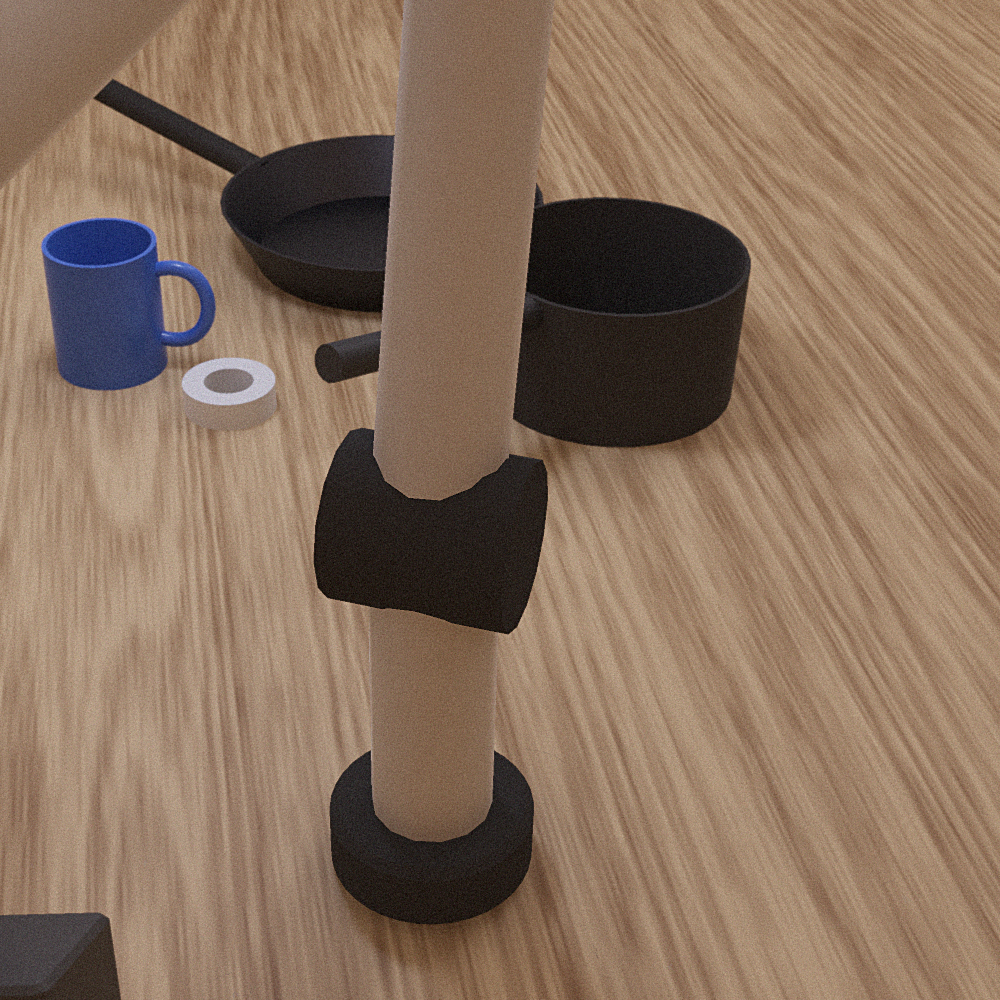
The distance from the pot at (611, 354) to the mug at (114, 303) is 31.8 centimeters.
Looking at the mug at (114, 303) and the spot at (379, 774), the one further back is the mug at (114, 303).
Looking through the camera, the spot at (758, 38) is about 170.6 centimeters away.
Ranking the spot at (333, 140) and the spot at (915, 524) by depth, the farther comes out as the spot at (333, 140).
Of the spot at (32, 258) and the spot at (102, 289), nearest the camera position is the spot at (102, 289).
